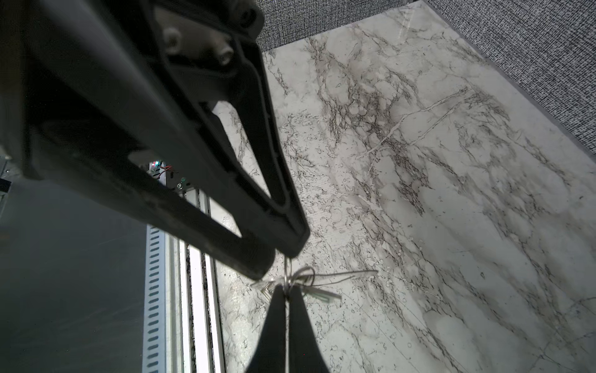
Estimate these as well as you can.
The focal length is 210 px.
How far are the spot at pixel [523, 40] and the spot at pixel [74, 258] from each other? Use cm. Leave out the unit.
104.6
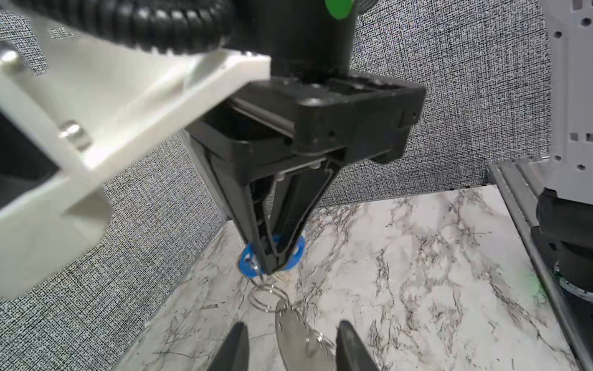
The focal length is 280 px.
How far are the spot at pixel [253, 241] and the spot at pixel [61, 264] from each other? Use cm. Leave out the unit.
7.5
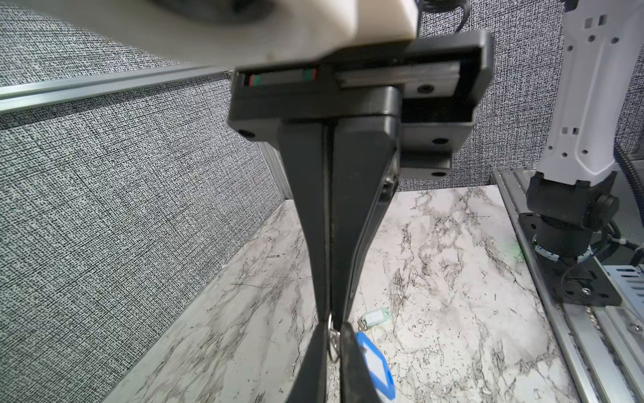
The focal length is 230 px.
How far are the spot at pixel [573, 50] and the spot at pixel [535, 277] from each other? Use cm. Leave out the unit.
30.2
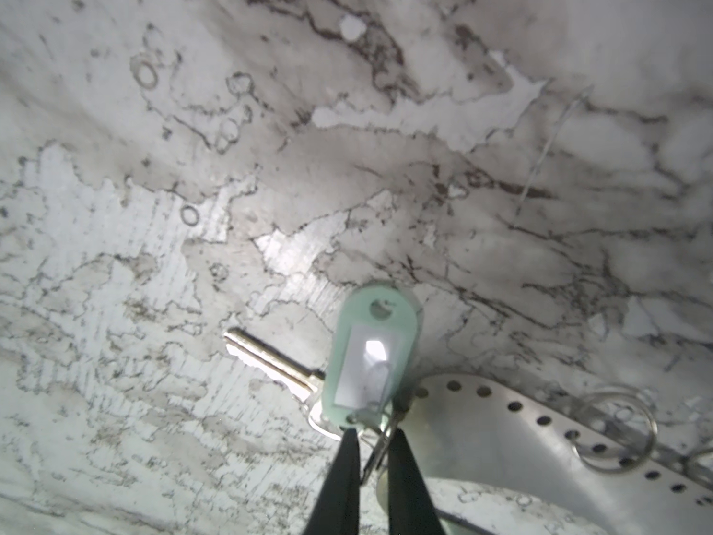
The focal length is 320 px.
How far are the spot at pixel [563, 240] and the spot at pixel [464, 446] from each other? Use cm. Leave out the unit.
7.0
